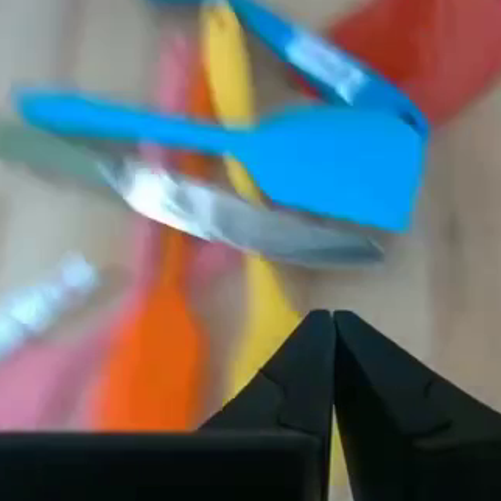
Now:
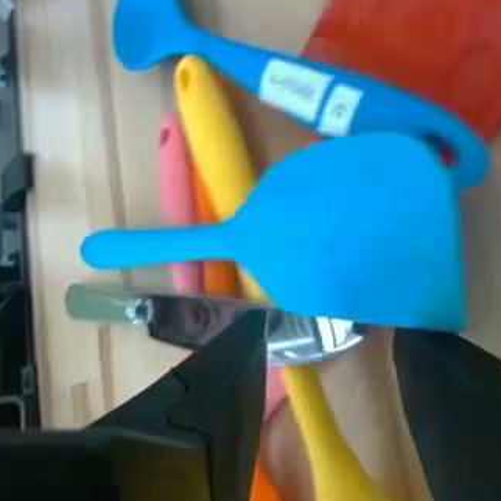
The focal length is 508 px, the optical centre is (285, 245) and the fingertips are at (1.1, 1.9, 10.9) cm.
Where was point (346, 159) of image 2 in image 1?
[356, 122]
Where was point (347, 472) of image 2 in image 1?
[285, 304]
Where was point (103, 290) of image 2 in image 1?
[53, 140]
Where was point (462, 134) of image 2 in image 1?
[425, 122]
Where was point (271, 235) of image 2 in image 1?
[284, 152]
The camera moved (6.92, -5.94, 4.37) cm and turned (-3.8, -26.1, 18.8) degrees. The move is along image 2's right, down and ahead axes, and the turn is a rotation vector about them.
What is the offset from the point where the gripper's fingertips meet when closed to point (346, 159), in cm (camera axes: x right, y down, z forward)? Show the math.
Same point in image 1: (356, 122)
Lens distortion: small
With the camera's turn undone = (356, 122) rotated by (3.8, 26.1, -18.8) degrees = (564, -1)
Shift in x = 564 - 346 = 218 px
Pixels from centre = 564 - 285 = 279 px
Depth = (focal length * move right - pixels from centre * move ahead) / shift = (508 * 6.92 - 279 * 4.37) / 218 = (3515.36 - 1219.23) / 218 = 2296.13 / 218 = 10.5 cm
Right of the camera = (x - centre x) * depth / focal length = (346 - 285) * 10.5 / 508 = 1.3 cm
Down from the camera = (y - centre y) * depth / focal length = (159 - 245) * 10.5 / 508 = -1.8 cm
From the fingertips = (right, down, depth) - fingertips = (1.3, -1.8, 10.5) - (1.1, 1.9, 10.9) = (0.2, -3.7, -0.4) cm
Would the fingertips close on that exact spot? no
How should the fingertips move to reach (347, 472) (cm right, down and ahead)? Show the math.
Same point in image 1: (285, 304)
Lens distortion: small
With the camera's turn undone = (285, 304) rotated by (3.8, 26.1, -18.8) degrees = (545, 230)
Shift in y = 230 - 472 = -242 px
Pixels from centre = 230 - 245 = -15 px
Depth = (focal length * move down - pixels from centre * move ahead) / shift = (508 * (-5.94) - (-15) * 4.37) / (-242) = (-3017.52 - (-65.55)) / (-242) = -2951.97 / (-242) = 12.2 cm
Right of the camera = (x - centre x) * depth / focal length = (347 - 285) * 12.2 / 508 = 1.5 cm
Down from the camera = (y - centre y) * depth / focal length = (472 - 245) * 12.2 / 508 = 5.5 cm
From the fingertips = (right, down, depth) - fingertips = (1.5, 5.5, 12.2) - (1.1, 1.9, 10.9) = (0.4, 3.6, 1.3) cm
Would the fingertips close on that exact spot? no
